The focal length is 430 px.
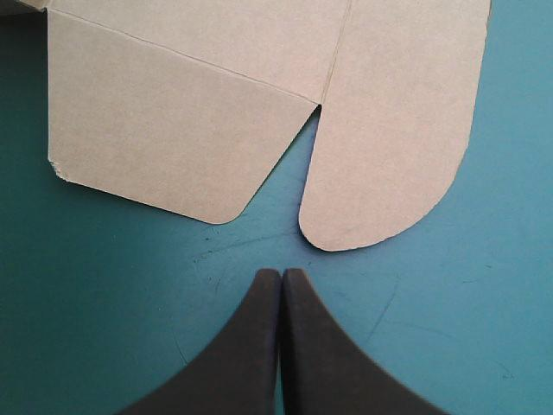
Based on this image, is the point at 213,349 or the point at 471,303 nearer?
the point at 213,349

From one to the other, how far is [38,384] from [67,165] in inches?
5.02

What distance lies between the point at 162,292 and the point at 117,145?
0.304 ft

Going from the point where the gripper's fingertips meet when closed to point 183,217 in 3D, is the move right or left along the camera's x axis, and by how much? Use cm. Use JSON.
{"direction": "left", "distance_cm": 5.8}

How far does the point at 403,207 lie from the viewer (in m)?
0.263

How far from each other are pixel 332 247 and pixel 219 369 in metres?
0.191

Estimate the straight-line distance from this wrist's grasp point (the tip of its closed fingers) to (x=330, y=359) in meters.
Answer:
0.047

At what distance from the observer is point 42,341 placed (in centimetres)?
25.2

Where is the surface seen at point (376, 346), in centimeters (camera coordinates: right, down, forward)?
(6.0, 9.5, 25.6)

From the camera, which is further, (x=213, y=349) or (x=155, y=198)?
(x=155, y=198)

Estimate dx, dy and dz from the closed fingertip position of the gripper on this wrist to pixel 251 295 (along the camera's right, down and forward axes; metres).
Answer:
(-0.007, -0.007, -0.022)

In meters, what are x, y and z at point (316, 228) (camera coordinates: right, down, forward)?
(0.025, 0.025, 0.259)

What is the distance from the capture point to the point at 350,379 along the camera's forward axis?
69mm

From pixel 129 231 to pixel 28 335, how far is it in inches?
3.23

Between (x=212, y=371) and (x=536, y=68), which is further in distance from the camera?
(x=536, y=68)

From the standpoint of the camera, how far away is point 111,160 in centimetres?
25.6

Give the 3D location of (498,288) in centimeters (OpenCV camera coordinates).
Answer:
(13.8, 6.2, 26.7)

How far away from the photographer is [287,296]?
3.98 inches

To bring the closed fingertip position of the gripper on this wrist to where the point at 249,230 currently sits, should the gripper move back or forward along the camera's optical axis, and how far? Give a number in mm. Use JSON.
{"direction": "forward", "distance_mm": 145}

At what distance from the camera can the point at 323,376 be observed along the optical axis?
0.229 ft

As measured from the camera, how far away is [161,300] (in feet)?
0.852

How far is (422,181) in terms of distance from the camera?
26.7 centimetres

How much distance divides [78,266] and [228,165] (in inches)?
4.29

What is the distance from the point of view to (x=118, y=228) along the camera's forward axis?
10.37 inches

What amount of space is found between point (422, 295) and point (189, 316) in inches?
5.60
